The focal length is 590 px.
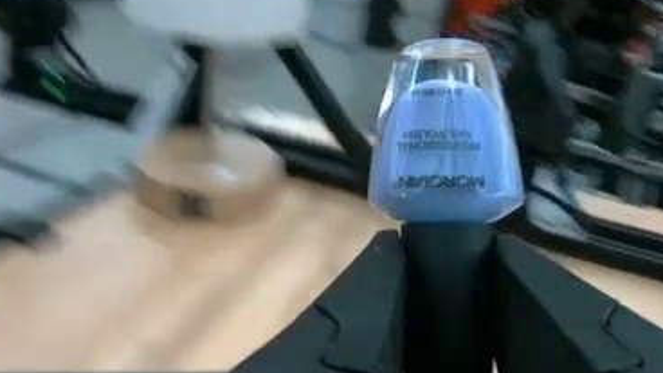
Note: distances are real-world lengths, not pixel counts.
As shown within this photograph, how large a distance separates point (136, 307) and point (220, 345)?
72mm

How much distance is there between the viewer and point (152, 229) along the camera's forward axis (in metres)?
0.53

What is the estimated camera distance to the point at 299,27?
0.51 metres

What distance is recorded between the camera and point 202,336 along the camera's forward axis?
0.41 m

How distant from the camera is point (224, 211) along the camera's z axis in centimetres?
54.4

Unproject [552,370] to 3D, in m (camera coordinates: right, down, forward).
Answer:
(0.027, 0.022, 0.069)

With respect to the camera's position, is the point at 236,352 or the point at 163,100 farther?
the point at 163,100

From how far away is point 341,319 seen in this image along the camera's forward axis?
0.07 metres

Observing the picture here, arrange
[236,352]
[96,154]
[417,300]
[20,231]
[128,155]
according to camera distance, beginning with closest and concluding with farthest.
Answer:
[417,300] → [236,352] → [20,231] → [128,155] → [96,154]

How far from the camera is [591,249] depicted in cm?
56.9

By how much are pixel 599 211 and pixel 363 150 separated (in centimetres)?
28.6

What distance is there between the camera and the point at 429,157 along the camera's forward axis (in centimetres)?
9.2

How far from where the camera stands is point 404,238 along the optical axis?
96 mm

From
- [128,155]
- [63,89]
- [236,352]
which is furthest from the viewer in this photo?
[63,89]

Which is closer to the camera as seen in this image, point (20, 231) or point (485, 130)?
point (485, 130)

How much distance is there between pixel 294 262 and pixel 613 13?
0.32m

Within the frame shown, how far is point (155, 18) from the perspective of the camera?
471 millimetres

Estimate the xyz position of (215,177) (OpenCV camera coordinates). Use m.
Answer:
(-0.108, -0.009, 0.562)

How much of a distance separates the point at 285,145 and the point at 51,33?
318 mm

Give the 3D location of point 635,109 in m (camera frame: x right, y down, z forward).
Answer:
(0.207, -0.053, 0.376)

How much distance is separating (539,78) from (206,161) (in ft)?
1.11

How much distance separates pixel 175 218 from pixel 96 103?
0.894 ft

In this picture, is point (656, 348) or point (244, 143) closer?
point (656, 348)
